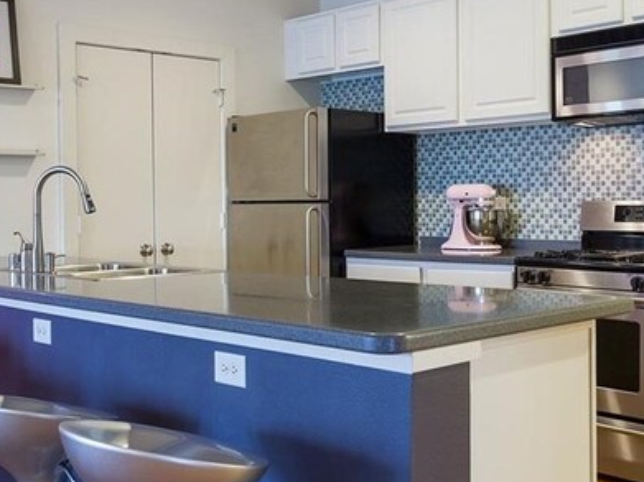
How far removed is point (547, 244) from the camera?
431 cm

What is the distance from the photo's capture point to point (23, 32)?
4.16 meters

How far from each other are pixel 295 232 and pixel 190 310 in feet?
8.47

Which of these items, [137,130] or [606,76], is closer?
[606,76]

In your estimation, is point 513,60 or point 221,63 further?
point 221,63

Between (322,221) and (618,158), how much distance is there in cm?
149

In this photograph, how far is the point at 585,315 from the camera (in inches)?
76.4

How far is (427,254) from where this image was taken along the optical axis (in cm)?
417

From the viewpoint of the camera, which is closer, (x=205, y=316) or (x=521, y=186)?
(x=205, y=316)

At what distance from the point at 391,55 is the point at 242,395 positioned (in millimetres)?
2924

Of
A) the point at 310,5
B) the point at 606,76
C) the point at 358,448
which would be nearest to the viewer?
the point at 358,448

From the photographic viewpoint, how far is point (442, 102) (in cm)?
430

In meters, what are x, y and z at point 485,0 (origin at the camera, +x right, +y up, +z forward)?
(0.78, 1.15, 4.07)

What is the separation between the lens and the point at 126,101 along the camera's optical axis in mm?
4575

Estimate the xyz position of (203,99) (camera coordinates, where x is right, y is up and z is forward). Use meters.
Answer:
(-0.67, 0.80, 4.88)

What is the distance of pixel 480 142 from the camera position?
4.61 metres

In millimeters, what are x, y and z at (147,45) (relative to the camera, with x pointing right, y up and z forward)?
(-928, 1043, 4599)

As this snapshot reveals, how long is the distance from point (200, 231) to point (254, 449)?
302 cm

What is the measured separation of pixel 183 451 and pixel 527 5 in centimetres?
289

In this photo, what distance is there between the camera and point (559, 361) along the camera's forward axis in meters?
2.00

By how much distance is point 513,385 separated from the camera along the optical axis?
1.88 metres

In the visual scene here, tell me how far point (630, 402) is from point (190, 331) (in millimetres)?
2074

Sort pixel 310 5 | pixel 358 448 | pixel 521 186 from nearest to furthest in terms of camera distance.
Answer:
pixel 358 448, pixel 521 186, pixel 310 5
